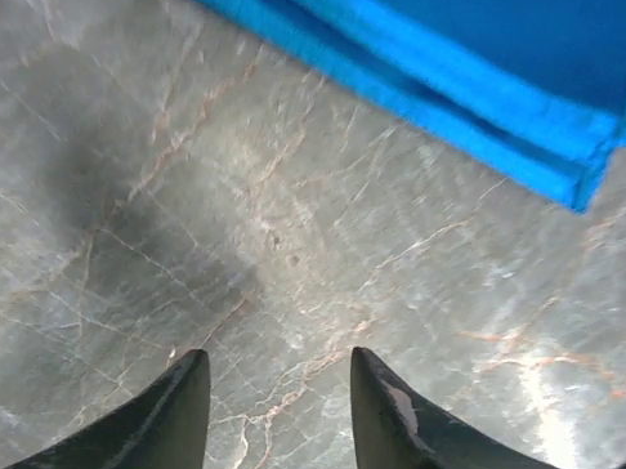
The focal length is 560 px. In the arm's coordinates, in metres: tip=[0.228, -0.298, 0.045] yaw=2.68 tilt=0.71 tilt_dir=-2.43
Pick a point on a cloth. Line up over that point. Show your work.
Cloth: at (515, 65)
Spot straight below the gripper: (243, 325)
Offset right in the picture ≈ 0.094 m
Offset up in the picture ≈ 0.083 m
Picture right, in the arm's axes = (cos(yaw), sin(yaw)) = (cos(2.68), sin(2.68)) = (-0.895, 0.445)
Picture up, in the arm's axes = (-sin(yaw), cos(yaw)) = (-0.445, -0.895)
Move = offset right * picture right + offset up * picture up = 0.094 * (-0.895, 0.445) + 0.083 * (-0.445, -0.895) = (-0.121, -0.032) m
New position = tip + move = (0.228, -0.298) + (-0.121, -0.032) = (0.107, -0.330) m
Length of the move = sqrt((-0.121)^2 + (-0.032)^2) = 0.125 m
Lined up already (within 0.02 m)? 0.125 >= 0.02, so no
